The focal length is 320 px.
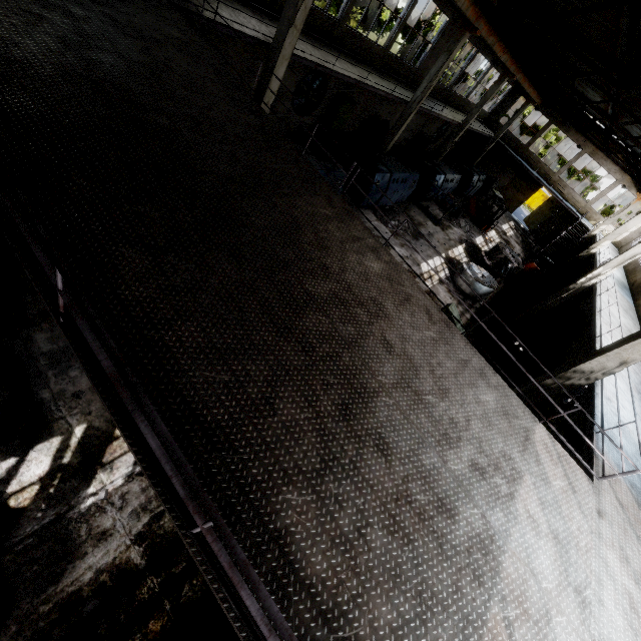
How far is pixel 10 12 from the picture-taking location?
431 centimetres

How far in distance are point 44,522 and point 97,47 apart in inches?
281

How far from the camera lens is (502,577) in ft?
10.5

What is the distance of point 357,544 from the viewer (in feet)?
8.78

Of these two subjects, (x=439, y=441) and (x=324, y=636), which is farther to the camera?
(x=439, y=441)

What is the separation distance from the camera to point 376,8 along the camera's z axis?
2298 centimetres

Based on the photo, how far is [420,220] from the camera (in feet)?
63.9

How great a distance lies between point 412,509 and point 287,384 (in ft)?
5.64

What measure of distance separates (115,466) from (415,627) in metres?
5.12

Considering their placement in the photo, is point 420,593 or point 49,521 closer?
point 420,593

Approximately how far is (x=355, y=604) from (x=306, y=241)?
13.5ft

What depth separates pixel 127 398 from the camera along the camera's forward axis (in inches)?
80.9

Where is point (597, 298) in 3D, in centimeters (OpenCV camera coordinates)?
(1123, -87, 1300)

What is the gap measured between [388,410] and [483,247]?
2288 cm

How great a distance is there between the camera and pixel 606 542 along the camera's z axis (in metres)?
4.38

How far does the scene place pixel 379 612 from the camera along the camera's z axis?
8.10 feet

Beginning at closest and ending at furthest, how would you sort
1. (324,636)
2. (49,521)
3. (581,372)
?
(324,636) → (49,521) → (581,372)

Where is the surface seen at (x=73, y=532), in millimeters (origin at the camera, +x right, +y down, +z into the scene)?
(-3659, 3139, 4750)

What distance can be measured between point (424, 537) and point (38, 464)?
224 inches

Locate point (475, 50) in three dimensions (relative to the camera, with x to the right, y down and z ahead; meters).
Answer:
(10.61, -18.51, 21.98)

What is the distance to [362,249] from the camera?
5508 mm

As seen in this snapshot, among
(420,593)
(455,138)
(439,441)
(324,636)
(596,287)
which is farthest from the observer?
(455,138)

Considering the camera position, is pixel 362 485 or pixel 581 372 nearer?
pixel 362 485
